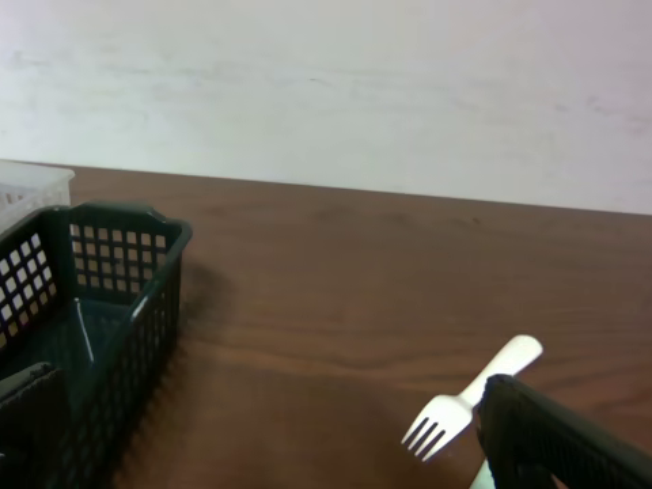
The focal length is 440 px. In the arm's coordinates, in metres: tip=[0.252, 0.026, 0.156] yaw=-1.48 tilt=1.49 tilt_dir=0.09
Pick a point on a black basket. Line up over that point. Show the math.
Black basket: pixel (2, 326)
Spot straight below the gripper: below the picture
Offset right in the picture: about -0.189 m
Offset up in the picture: about 0.170 m
Picture right, in the arm's axes = (cos(yaw), sin(yaw)) = (cos(-1.48), sin(-1.48)) = (0.091, -0.996)
Picture up, in the arm's axes = (-sin(yaw), cos(yaw)) = (0.996, 0.091)
Move = offset right * picture right + offset up * picture up = -0.189 * (0.091, -0.996) + 0.170 * (0.996, 0.091) = (0.152, 0.204) m
Target = tip + move = (0.252, 0.026) + (0.152, 0.204) = (0.404, 0.230) m
Distance to move = sqrt(0.152^2 + 0.204^2) = 0.254 m
Already lined up (within 0.02 m)? 0.254 >= 0.02, so no
